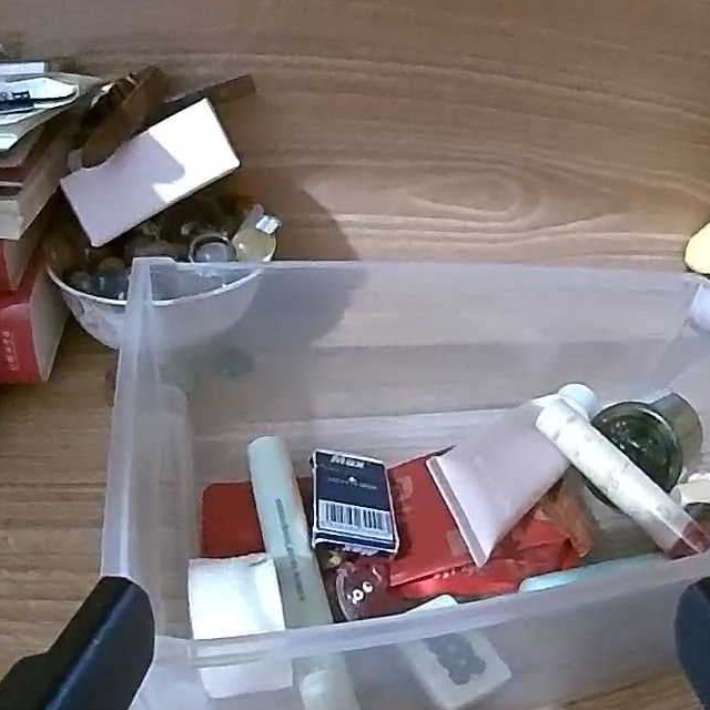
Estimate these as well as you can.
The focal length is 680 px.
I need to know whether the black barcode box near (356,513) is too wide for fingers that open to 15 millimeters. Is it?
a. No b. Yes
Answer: b. Yes
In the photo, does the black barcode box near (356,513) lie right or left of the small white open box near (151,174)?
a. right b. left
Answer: a. right
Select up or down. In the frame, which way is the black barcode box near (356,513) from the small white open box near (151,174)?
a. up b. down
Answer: b. down
